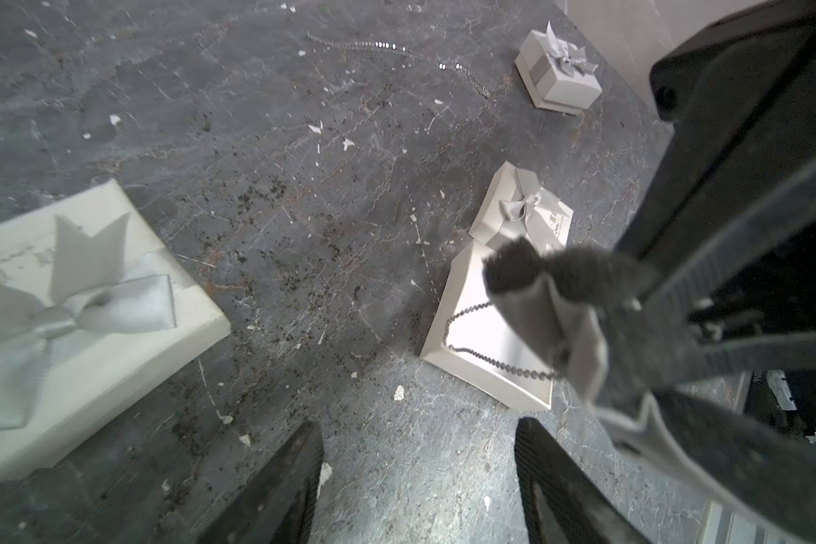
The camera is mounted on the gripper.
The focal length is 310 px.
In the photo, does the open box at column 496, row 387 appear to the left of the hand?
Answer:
No.
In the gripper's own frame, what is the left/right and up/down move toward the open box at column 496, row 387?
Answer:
Right by 4.5 centimetres, down by 5.6 centimetres.
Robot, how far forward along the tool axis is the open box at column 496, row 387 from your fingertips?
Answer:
About 7.2 centimetres.
